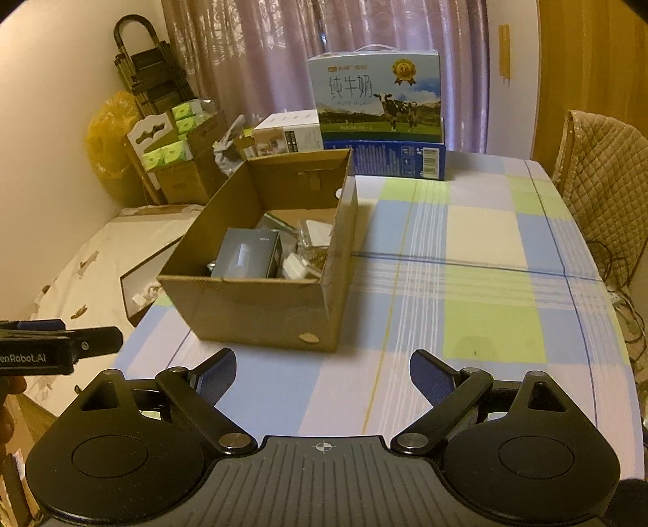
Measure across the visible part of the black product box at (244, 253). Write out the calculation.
Physical size ≈ 8.6 cm
Edges: (218, 253), (280, 255)
Size in the image = sqrt((280 - 218)^2 + (255 - 253)^2) = 62 px
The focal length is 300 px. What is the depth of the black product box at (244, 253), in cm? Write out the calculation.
Distance = focal length * physical size / size in the image = 300 * 8.6 / 62 = 41.6 cm
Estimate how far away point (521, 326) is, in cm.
34.7
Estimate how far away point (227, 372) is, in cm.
11.1
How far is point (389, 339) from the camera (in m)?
0.38
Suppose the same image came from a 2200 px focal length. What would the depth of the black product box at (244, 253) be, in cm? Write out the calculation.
Distance = focal length * physical size / size in the image = 2200 * 8.6 / 62 = 305.2 cm
